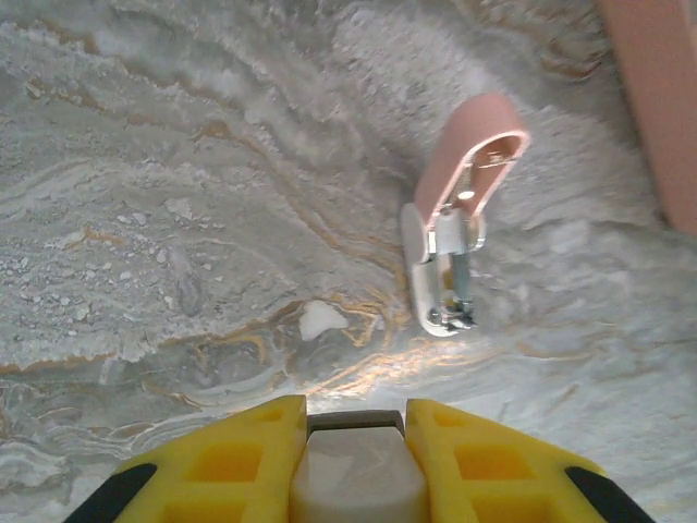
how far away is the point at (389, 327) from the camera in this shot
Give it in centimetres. 20.3 centimetres.
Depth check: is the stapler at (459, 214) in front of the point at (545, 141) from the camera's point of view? Yes.
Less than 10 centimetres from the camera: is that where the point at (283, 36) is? No.
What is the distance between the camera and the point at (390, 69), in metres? 0.179 metres.
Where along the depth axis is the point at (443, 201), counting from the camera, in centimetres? 15.4 centimetres.
